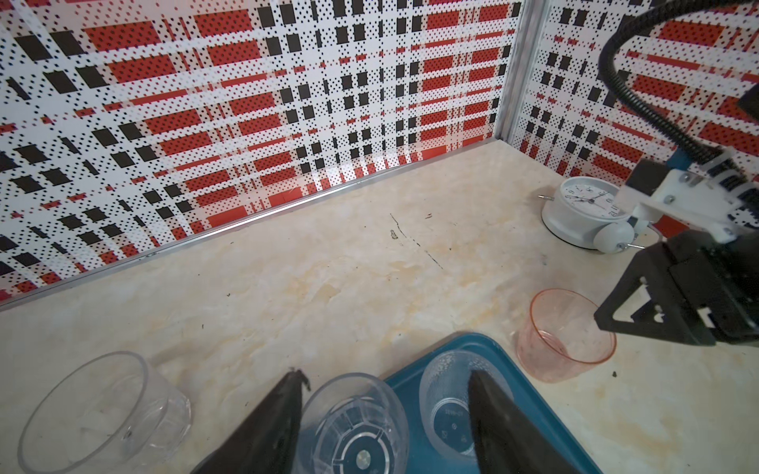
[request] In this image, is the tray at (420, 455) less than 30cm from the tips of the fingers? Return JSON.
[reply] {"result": true}
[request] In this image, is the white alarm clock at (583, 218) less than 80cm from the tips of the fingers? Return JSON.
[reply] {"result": true}
